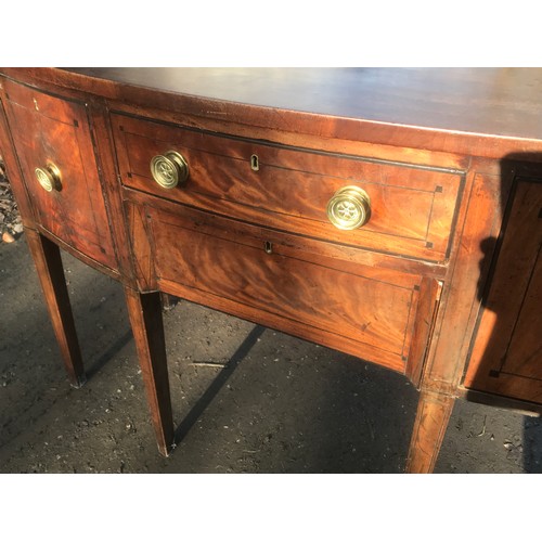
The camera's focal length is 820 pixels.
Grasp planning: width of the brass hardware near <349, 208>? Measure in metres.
My estimate is 0.057 metres.
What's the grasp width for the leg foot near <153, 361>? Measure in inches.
2.0 inches
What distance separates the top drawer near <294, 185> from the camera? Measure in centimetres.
I'd estimate 114.7 centimetres.
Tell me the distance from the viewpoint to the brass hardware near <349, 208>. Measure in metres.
1.105 metres from the camera.
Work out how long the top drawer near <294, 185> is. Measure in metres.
I make the top drawer near <294, 185> about 0.489 metres.
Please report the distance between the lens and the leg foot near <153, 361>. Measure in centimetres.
Looks like 158.4 centimetres.
